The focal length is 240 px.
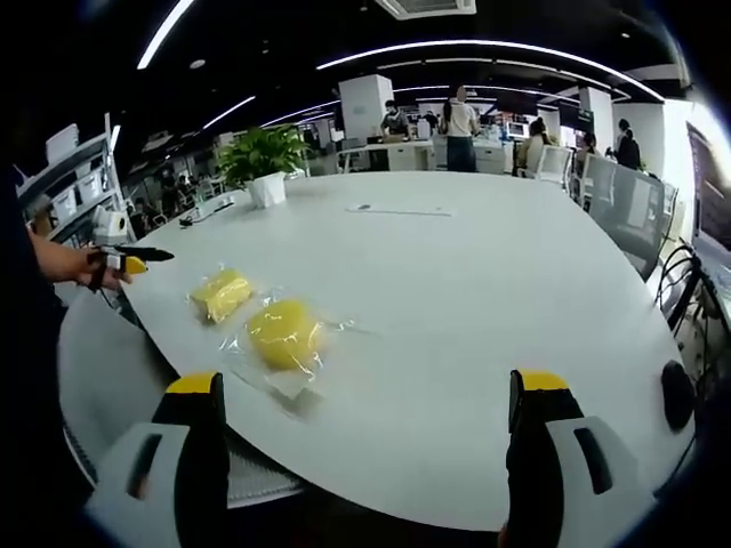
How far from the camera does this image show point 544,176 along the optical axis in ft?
5.547

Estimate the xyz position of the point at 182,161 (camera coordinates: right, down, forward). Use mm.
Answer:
(-4774, -2815, 4386)

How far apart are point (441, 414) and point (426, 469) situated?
2.06 inches

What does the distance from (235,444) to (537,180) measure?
1.353m

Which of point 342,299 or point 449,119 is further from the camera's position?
point 449,119

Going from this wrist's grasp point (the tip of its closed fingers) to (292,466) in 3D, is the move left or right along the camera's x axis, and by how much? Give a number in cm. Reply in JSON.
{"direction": "left", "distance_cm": 7.2}

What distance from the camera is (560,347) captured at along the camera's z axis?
195 millimetres

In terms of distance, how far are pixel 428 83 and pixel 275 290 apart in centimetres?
633.4

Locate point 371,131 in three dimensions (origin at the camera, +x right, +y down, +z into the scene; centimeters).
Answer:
(10.3, -299.5, 460.4)

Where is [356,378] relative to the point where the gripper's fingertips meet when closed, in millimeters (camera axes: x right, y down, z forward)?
(-21, 50, 91)

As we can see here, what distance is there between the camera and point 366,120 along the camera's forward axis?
14.818ft

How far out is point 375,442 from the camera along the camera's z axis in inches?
6.27

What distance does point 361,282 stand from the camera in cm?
36.3

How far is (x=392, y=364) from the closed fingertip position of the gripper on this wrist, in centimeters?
10.9

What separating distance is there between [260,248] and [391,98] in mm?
5564

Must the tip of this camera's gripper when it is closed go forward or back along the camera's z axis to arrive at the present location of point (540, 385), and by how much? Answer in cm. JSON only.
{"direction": "back", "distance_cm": 5.3}

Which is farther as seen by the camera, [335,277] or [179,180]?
[179,180]

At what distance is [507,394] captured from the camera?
17.2 centimetres

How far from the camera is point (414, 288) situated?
33.4cm

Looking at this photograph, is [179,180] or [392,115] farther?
[179,180]

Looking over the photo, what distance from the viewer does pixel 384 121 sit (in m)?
3.696

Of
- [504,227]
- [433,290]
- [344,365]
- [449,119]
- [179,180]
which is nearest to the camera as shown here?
[344,365]

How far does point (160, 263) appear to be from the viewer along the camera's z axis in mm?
598

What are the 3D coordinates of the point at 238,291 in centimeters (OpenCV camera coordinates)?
(-20.1, 3.3, 33.8)

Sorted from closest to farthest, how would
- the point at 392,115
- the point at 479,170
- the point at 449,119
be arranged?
the point at 449,119
the point at 479,170
the point at 392,115

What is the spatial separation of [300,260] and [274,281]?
0.240 ft

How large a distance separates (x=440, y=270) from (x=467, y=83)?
20.412 ft
